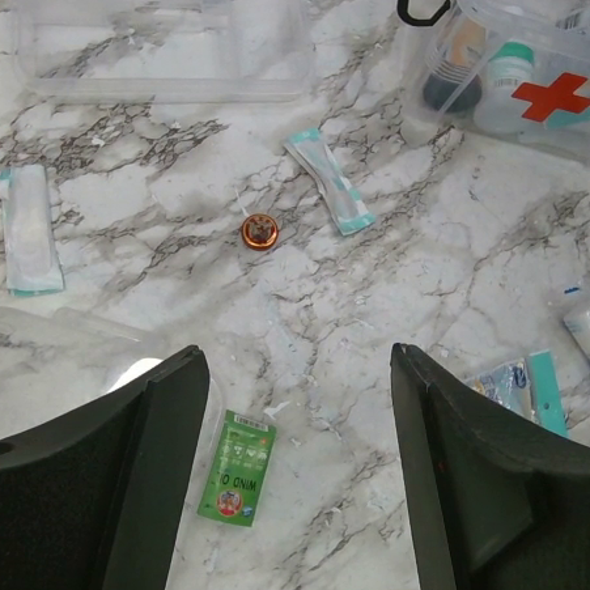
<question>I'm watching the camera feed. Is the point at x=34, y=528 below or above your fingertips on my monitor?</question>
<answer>Below</answer>
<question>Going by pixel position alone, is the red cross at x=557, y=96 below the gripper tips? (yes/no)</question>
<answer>No</answer>
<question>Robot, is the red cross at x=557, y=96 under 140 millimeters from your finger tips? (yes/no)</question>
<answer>No</answer>
